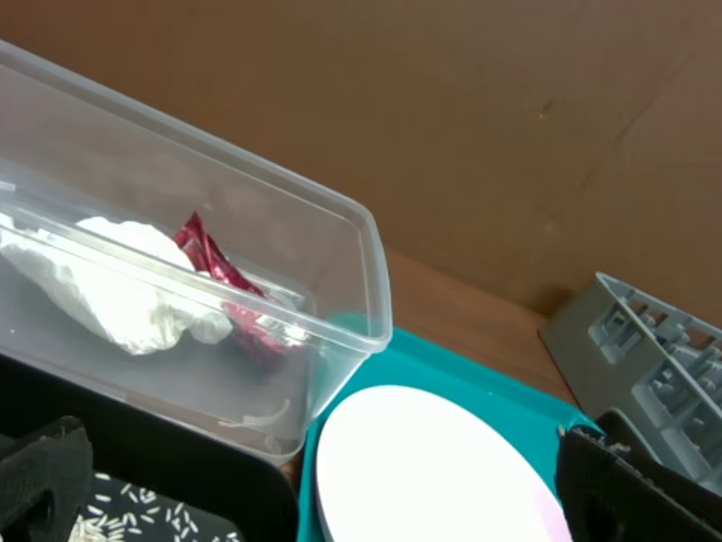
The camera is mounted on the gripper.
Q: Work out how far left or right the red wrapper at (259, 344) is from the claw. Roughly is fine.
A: left: 3 centimetres
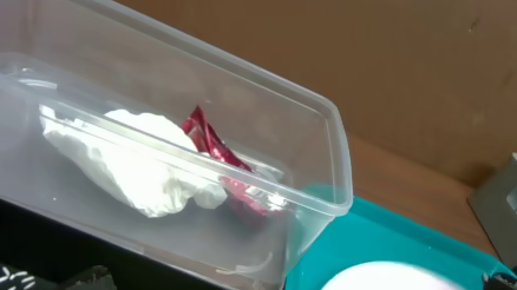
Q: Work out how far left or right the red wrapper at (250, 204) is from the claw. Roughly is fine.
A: left: 3 centimetres
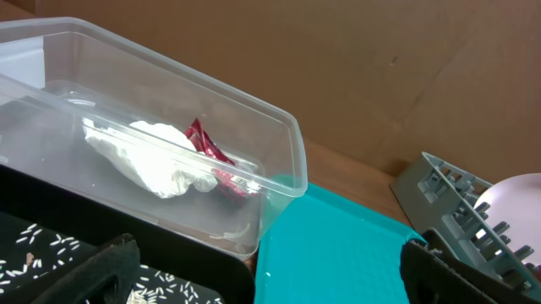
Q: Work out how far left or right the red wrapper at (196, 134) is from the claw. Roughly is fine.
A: left: 10 centimetres
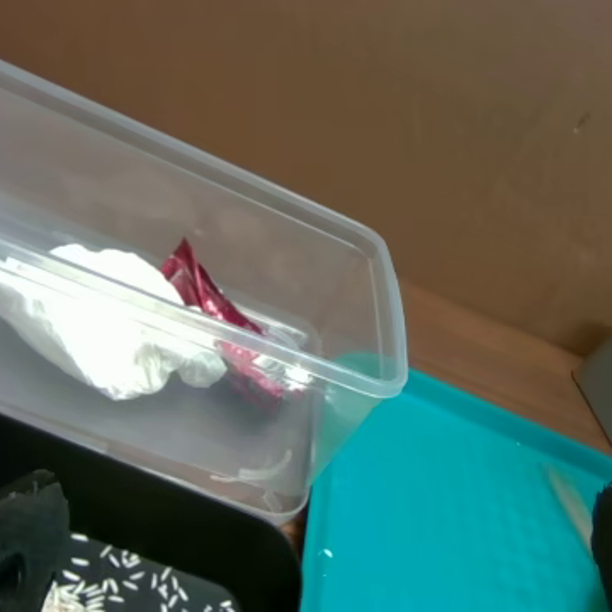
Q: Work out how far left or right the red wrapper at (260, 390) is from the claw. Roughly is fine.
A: left: 3 centimetres
